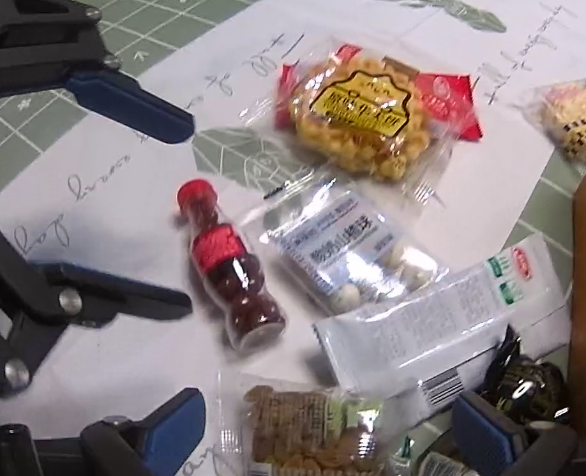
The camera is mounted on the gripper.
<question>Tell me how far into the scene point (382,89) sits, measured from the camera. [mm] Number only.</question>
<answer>287</answer>
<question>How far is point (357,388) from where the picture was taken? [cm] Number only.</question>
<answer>20.2</answer>
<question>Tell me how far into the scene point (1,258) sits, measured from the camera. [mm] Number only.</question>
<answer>115</answer>
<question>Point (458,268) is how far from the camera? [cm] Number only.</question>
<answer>25.6</answer>
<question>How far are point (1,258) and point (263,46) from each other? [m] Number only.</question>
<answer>0.312</answer>
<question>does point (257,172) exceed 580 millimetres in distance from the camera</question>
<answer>nope</answer>
